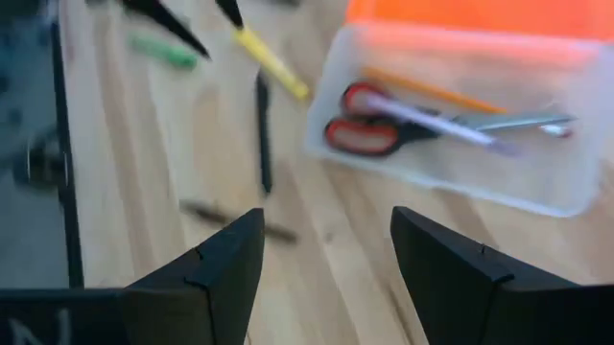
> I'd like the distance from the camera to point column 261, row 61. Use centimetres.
Approx. 35.7 cm
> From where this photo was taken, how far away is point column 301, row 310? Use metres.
Approx. 0.273 m
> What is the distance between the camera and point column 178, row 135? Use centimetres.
Approx. 36.4 cm
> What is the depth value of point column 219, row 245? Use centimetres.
Approx. 7.6 cm
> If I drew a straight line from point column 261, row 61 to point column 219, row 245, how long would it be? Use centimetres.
Approx. 31.7 cm
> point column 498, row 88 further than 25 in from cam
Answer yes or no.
No
